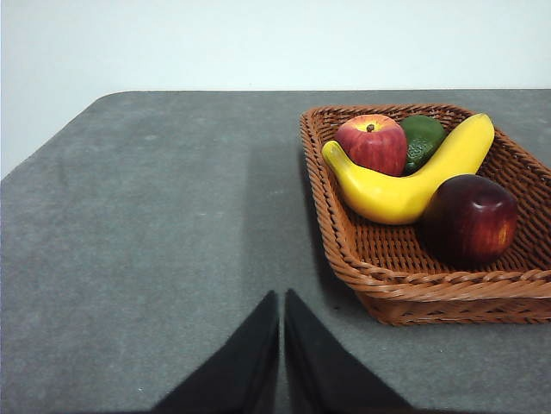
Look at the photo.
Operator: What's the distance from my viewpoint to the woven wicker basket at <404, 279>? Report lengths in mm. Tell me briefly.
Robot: 210mm, roughly.
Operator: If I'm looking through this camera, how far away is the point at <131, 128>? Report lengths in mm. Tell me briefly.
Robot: Approximately 541mm.
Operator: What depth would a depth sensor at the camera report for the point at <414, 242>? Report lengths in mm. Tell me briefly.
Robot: Somewhere near 318mm.
